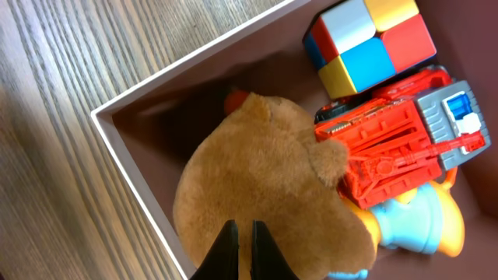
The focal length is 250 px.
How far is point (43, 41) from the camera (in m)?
0.20
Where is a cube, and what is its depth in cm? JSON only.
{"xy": [391, 12], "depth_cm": 14.1}
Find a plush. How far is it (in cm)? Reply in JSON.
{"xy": [261, 175], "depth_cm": 11.9}
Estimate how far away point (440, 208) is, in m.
0.15
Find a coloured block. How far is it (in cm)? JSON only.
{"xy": [366, 59], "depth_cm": 14.4}
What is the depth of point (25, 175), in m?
0.21
